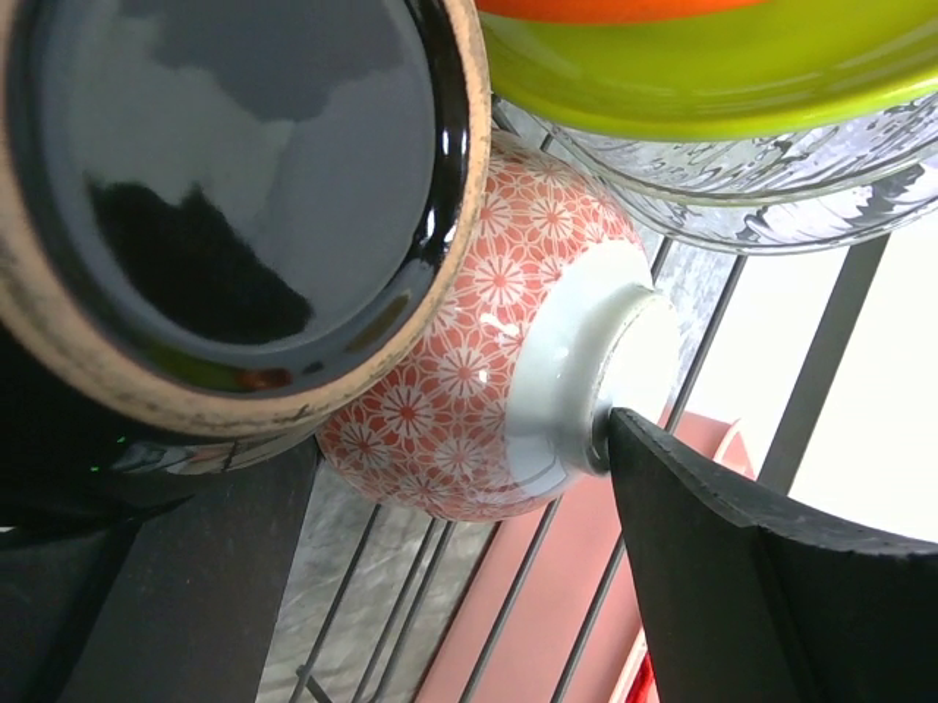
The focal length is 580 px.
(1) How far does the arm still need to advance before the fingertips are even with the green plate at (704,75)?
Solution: 1.9 centimeters
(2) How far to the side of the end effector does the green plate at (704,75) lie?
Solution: Right: 4.4 centimeters
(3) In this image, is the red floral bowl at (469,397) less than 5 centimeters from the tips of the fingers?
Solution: Yes
